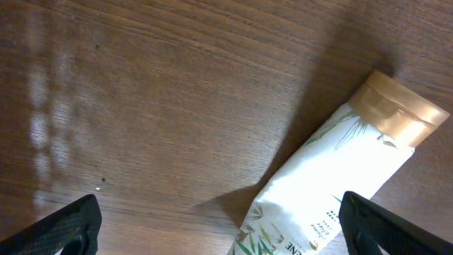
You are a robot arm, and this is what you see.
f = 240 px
Depth-wise, along the approach, the gold cap lies in front of the fingers by 0.051 meters.
Measured sideways from the fingers, the position of the gold cap is 0.104 meters to the right.
Counting only the direction the gripper points, the tube is ahead of the jaw tips by 0.056 meters.
To face the gold cap head-on, the arm should shift in its camera frame up.
In the photo, the tube is found to the right of the gripper.
